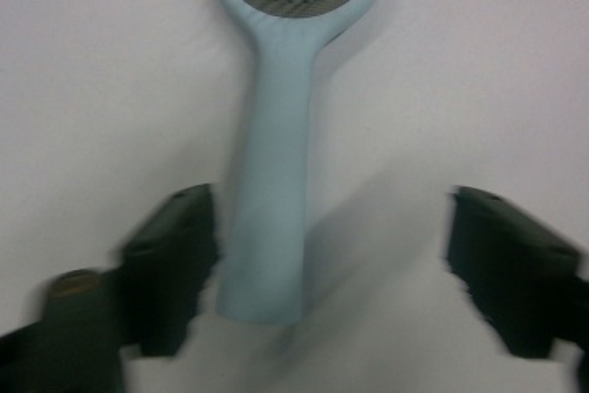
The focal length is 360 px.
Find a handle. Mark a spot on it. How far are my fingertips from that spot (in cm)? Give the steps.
Where the fingertips would meet: pixel (329, 220), depth ≈ 11.4 cm
Handle: pixel (259, 295), depth ≈ 12.5 cm
Ahead = object depth − fingertip depth = 12.5 − 11.4 = 1.1 cm
Right of the fingertips ≈ -2.4 cm
Down from the fingertips ≈ 2.7 cm
Total distance = √(ahead² + right² + down²) = √(1.1² + (-2.4)² + 2.7²) = 3.8 cm
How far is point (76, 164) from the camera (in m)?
0.152
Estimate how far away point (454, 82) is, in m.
0.150
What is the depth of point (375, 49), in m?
0.151
